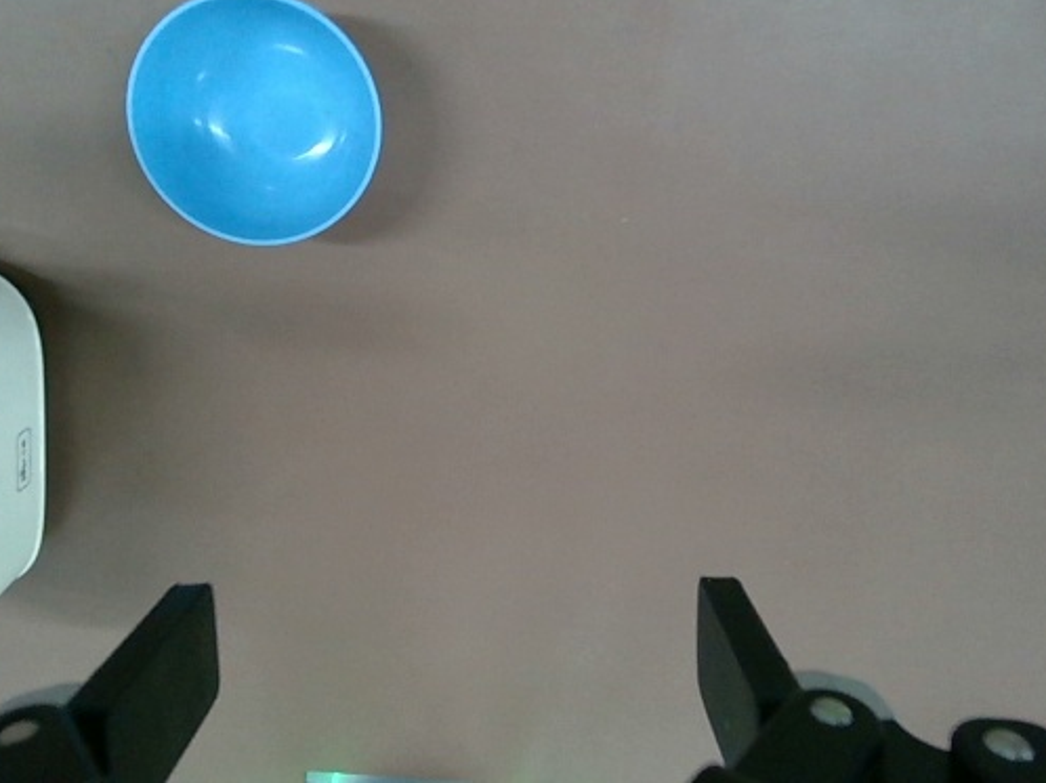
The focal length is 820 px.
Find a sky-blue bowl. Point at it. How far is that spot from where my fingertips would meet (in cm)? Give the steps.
Where the fingertips would meet: at (461, 595), depth ≈ 16.4 cm
Sky-blue bowl: at (250, 95), depth ≈ 47.0 cm
Forward = object depth - fingertip depth = 47.0 - 16.4 = 30.6 cm
Right of the fingertips ≈ -14.1 cm
Down from the fingertips ≈ -17.4 cm
Straight-line distance = √(forward² + right² + down²) = √(30.6² + (-14.1)² + (-17.4)²) = 37.9 cm
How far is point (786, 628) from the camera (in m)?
0.59
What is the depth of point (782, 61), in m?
0.48
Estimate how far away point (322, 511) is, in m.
0.56
